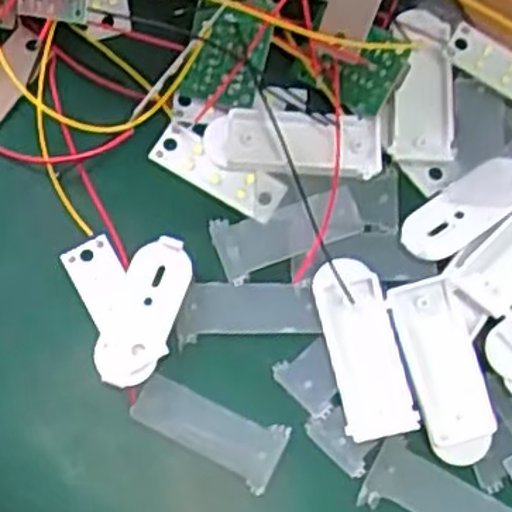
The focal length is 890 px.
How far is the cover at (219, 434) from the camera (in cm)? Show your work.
Edge pixels: (136, 394), (278, 464)
Real span ≈ 4.9 cm
Apparent span = √((278 - 136)² + (464 - 394)²) = 158 px
Distance from the camera = focal length × real span / apparent span = 890 × 4.9 / 158 = 27.6 cm
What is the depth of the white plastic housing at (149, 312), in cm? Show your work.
Edge pixels: (176, 239), (115, 388)
Real span ≈ 5.2 cm
Apparent span = √((176 - 115)² + (388 - 239)²) = 161 px
Distance from the camera = focal length × real span / apparent span = 890 × 5.2 / 161 = 28.7 cm
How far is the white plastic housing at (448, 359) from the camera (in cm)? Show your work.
Edge pixels: (417, 282), (474, 464)
Real span ≈ 6.0 cm
Apparent span = √((474 - 417)² + (464 - 282)²) = 191 px
Distance from the camera = focal length × real span / apparent span = 890 × 6.0 / 191 = 28.0 cm
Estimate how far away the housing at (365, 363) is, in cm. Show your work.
Edge pixels: (339, 258), (385, 438)
Real span ≈ 5.9 cm
Apparent span = √((385 - 339)² + (438 - 258)²) = 186 px
Distance from the camera = focal length × real span / apparent span = 890 × 5.9 / 186 = 28.2 cm
